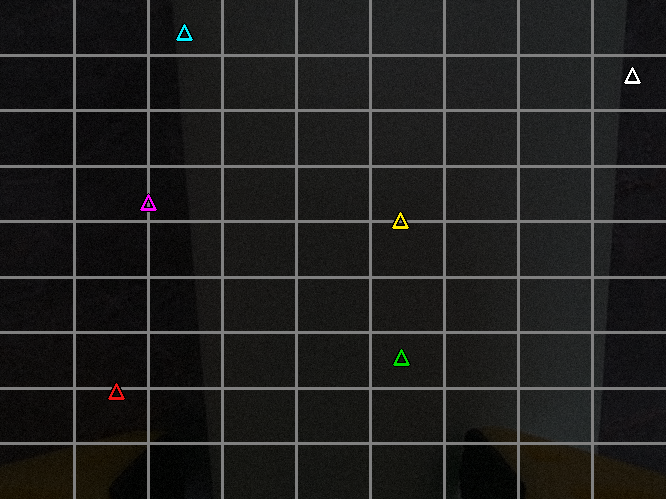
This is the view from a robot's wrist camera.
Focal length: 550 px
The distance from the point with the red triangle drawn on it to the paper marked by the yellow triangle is 5.4 cm.
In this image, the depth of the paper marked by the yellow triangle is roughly 9.1 cm.
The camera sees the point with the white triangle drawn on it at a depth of 10.6 cm.
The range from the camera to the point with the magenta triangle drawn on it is 8.2 cm.
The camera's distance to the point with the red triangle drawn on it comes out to 8.6 cm.
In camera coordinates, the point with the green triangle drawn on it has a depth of 9.5 cm.
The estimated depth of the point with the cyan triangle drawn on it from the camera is 7.8 cm.
